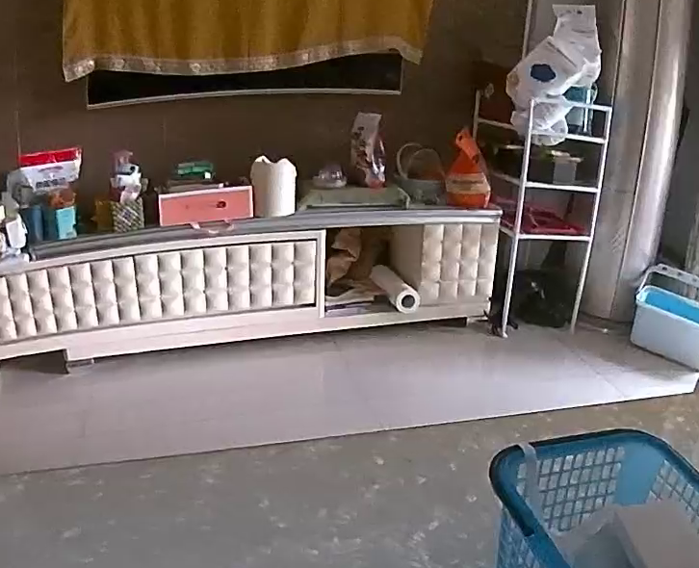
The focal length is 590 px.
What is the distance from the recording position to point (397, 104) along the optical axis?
75.44 inches

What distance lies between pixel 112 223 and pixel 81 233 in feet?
0.327

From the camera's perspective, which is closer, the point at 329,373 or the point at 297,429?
the point at 297,429

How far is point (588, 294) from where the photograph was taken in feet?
6.572

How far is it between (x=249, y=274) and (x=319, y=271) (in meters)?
0.204

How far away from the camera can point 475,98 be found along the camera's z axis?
6.472 feet

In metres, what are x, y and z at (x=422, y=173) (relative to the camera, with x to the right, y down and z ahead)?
(0.227, -0.361, 1.886)

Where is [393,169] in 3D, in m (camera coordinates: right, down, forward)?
(0.134, -0.368, 1.872)

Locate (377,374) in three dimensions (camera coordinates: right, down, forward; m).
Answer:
(0.080, 0.252, 1.649)

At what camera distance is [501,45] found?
192.7 cm

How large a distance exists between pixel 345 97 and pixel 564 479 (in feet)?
5.359

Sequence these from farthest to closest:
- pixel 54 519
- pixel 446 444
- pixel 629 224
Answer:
pixel 629 224 → pixel 446 444 → pixel 54 519

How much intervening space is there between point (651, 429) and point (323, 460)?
42.8 cm

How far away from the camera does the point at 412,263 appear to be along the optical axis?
1.893 metres

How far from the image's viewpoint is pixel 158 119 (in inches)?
68.78

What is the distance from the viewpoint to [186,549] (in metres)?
0.483

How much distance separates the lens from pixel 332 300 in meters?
1.849

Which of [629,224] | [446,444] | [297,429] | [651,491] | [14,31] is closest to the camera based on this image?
[651,491]

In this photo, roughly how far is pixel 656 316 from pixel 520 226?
55.6 cm

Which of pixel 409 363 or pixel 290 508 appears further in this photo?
pixel 409 363

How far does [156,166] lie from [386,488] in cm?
150.6

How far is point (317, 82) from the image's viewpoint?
1808mm

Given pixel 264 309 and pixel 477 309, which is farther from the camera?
pixel 477 309
